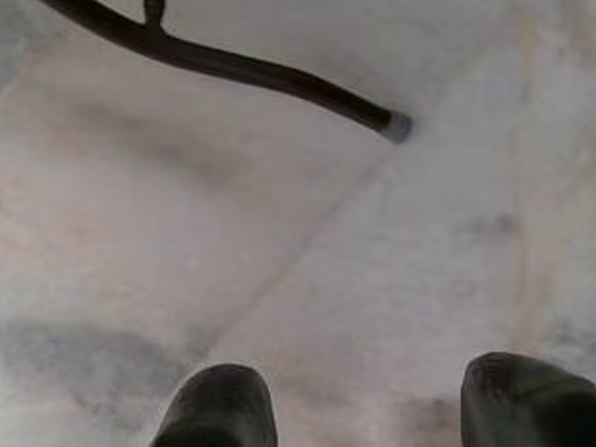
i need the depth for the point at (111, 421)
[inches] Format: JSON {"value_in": 25.9}
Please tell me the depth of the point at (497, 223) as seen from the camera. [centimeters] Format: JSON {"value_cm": 68.6}
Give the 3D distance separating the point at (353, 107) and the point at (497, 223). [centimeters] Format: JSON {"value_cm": 16.4}
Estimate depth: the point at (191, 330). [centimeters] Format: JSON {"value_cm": 67.6}
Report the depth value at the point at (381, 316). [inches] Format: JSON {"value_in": 26.3}
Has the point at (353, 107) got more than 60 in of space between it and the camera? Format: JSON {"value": false}
